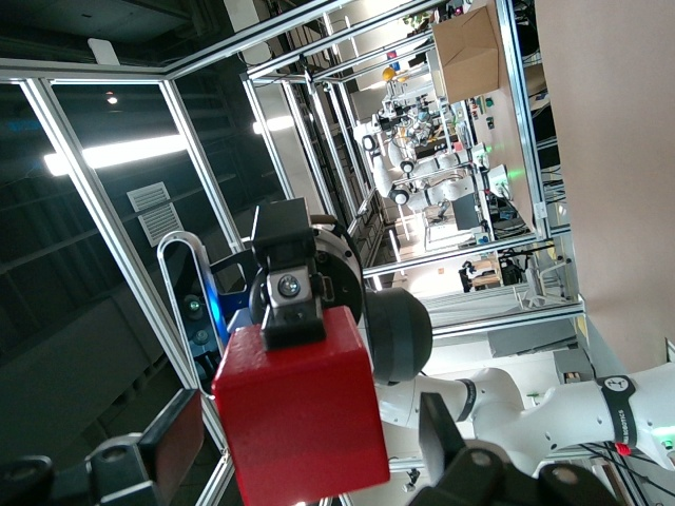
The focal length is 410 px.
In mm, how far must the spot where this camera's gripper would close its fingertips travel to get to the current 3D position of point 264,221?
86

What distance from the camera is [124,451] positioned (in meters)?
0.109

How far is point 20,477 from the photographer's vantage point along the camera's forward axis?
9.7 cm

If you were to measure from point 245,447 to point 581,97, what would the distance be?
109.4cm

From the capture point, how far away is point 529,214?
80.77 inches

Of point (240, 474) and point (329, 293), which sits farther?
point (329, 293)

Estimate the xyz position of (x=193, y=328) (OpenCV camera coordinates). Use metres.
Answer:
(-0.104, 0.052, 0.288)

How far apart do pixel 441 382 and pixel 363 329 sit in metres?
0.531

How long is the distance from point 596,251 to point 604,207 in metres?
0.196

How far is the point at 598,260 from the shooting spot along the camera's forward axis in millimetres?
1117

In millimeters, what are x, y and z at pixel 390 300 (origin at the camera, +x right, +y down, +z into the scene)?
(56, 51, 450)

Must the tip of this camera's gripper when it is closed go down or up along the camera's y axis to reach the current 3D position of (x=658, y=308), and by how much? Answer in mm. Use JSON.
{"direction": "down", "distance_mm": 47}

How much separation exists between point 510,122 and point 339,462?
80.97 inches

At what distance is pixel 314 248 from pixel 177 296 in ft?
0.473

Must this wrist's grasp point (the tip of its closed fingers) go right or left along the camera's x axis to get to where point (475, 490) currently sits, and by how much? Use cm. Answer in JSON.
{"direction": "right", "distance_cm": 4.2}

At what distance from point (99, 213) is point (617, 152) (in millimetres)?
1176

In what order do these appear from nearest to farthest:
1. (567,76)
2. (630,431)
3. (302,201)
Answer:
(302,201) < (630,431) < (567,76)

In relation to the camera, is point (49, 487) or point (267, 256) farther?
point (267, 256)

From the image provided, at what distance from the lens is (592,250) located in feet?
3.767

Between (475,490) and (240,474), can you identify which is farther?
(240,474)

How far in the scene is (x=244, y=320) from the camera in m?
0.299

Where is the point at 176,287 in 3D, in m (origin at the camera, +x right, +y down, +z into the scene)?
(-0.113, 0.023, 0.281)

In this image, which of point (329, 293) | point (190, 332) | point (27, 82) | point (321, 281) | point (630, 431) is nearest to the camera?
point (321, 281)

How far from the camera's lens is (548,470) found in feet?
0.325

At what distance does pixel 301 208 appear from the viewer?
209 mm

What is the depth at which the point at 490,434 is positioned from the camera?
0.785m

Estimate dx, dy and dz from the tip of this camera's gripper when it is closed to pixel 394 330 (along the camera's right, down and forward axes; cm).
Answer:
(6.9, 2.1, 27.2)
